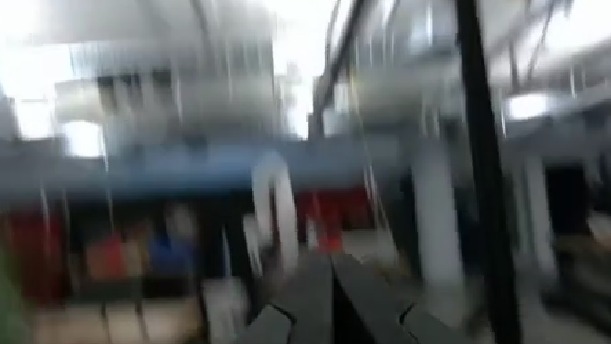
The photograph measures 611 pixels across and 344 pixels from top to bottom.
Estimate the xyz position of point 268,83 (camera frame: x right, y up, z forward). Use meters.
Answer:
(-0.406, 0.938, 4.838)

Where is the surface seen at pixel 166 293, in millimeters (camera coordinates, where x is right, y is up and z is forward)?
(-1467, -1276, 4569)

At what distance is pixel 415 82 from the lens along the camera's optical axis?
478.7 cm

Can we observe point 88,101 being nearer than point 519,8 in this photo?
No

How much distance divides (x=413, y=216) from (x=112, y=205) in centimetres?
323.8

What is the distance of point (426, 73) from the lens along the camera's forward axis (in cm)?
473.8

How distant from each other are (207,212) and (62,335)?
2.478 m

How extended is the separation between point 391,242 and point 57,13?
340.0 cm

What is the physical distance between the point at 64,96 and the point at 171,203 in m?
1.582

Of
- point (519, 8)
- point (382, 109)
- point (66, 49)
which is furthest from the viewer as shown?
point (382, 109)

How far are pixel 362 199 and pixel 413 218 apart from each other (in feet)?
1.975

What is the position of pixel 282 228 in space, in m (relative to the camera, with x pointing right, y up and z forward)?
(-0.151, -0.359, 2.804)

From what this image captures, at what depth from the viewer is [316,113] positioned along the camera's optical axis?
4883 mm

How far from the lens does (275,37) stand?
4240mm

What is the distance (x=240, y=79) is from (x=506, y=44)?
260.0 centimetres

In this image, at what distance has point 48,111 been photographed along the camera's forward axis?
4578 millimetres

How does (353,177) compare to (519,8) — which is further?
(353,177)

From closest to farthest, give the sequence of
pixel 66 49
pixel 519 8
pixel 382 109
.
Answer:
pixel 519 8, pixel 66 49, pixel 382 109

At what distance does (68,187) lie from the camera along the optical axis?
4598 millimetres

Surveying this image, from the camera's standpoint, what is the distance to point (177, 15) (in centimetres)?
400.8

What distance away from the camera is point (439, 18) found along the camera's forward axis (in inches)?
156.45

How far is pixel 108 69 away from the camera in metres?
4.529

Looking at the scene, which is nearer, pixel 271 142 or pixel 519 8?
pixel 519 8
